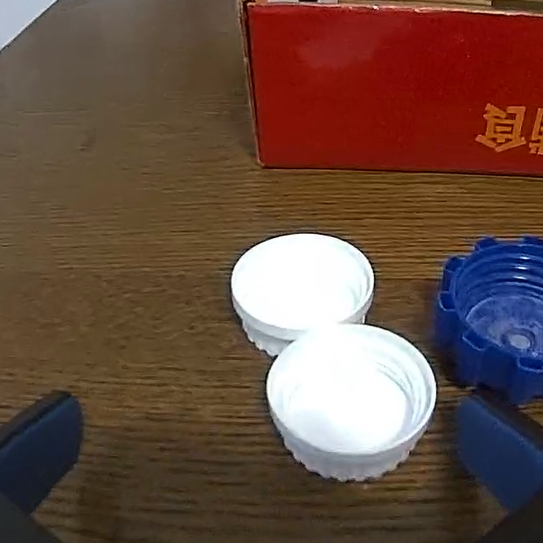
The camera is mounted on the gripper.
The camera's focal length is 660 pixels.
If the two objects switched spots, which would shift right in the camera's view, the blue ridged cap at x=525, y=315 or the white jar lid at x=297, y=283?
the white jar lid

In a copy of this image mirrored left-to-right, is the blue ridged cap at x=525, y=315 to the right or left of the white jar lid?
left

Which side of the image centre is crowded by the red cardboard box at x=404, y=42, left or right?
right

